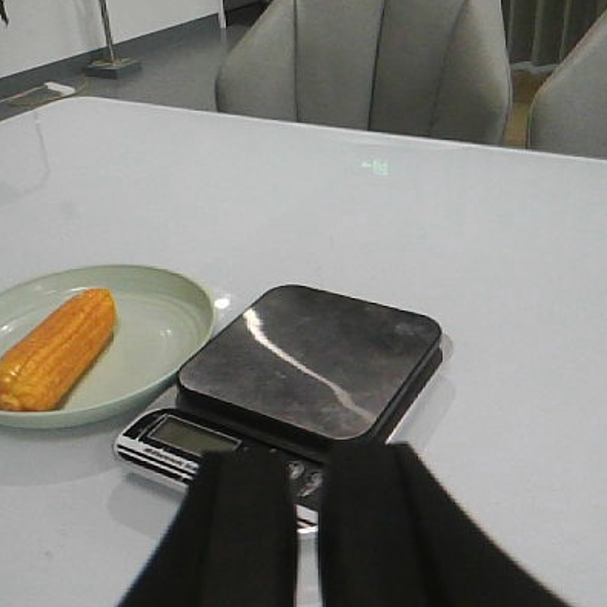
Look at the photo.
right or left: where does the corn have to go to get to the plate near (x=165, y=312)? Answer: Right.
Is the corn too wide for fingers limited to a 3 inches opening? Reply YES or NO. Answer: NO.
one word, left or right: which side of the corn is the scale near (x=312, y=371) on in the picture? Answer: Right.
